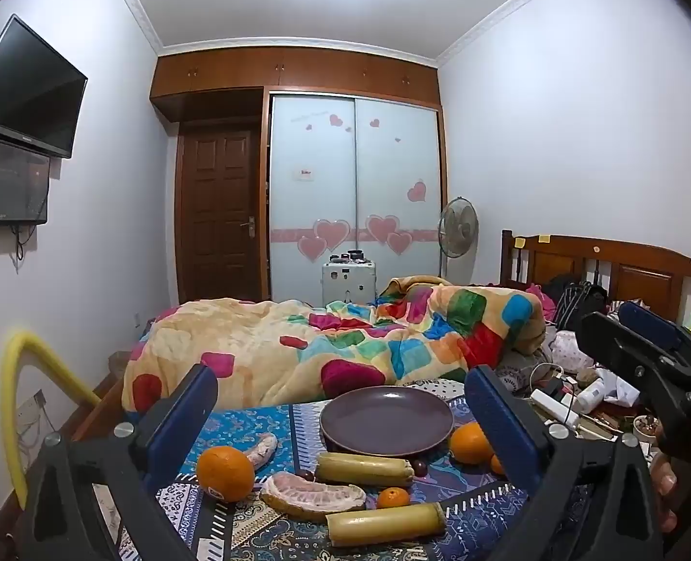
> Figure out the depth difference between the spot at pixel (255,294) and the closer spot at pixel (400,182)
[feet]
1.4 ft
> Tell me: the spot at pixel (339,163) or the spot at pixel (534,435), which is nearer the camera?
the spot at pixel (534,435)
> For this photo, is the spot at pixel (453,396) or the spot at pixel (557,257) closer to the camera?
the spot at pixel (453,396)
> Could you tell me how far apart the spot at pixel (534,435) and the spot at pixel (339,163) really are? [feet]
7.8 ft
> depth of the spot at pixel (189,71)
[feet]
5.8 ft
